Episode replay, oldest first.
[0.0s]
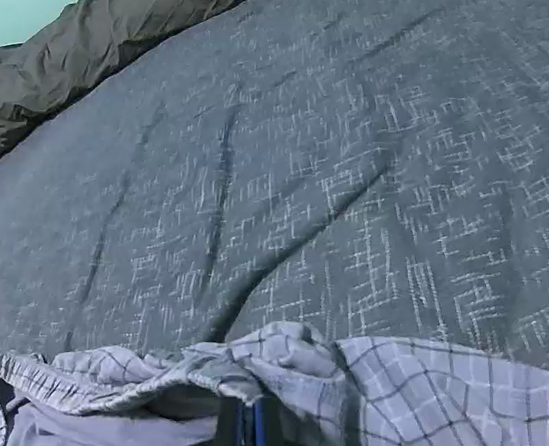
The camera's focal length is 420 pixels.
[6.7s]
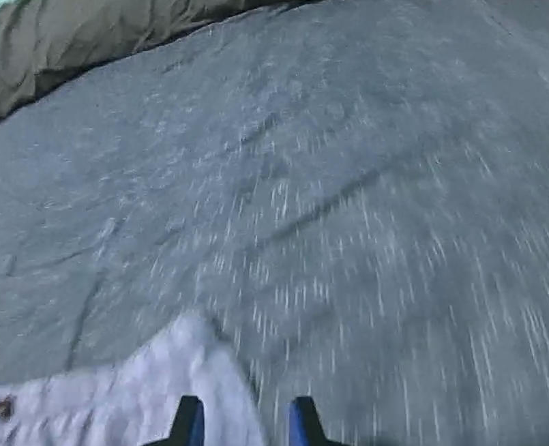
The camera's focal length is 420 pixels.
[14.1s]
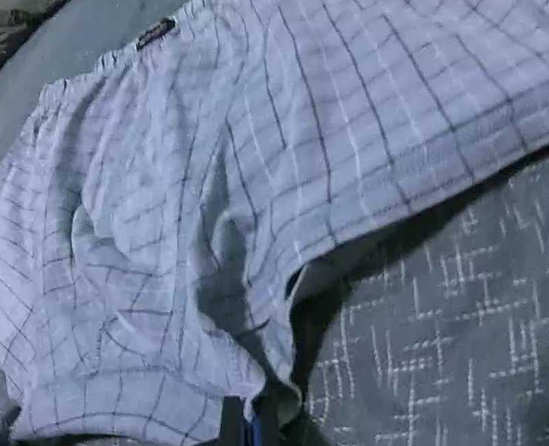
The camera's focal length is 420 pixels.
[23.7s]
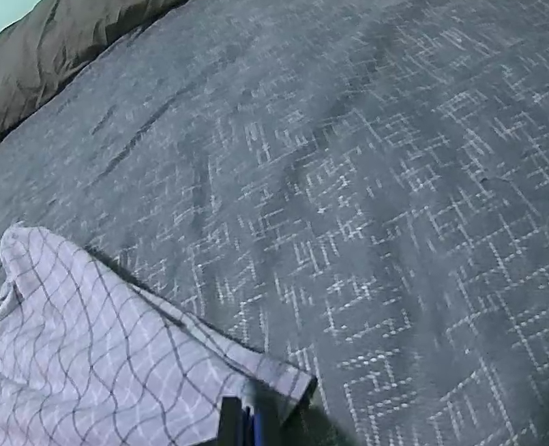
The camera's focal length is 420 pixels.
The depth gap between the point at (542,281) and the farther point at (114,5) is 0.528 m.
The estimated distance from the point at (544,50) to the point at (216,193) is 0.205 m.
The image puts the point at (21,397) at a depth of 0.194 m.
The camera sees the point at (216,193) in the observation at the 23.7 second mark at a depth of 0.227 m.
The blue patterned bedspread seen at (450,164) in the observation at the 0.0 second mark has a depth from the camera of 0.205 m.
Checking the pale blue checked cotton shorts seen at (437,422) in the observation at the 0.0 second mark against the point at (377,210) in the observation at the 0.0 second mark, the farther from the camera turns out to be the point at (377,210) in the observation at the 0.0 second mark.
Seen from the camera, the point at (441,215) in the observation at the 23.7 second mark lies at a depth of 0.151 m.
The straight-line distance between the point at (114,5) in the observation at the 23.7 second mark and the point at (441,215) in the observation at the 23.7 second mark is 0.713 m.
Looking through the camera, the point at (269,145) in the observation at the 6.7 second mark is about 0.327 m away.
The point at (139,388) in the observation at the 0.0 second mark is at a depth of 0.154 m.
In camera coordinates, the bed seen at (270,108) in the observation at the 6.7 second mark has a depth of 0.371 m.
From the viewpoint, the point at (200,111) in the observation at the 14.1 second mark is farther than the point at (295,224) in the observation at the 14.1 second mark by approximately 0.060 m.
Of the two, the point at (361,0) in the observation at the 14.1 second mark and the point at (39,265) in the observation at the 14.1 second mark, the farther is the point at (39,265) in the observation at the 14.1 second mark.
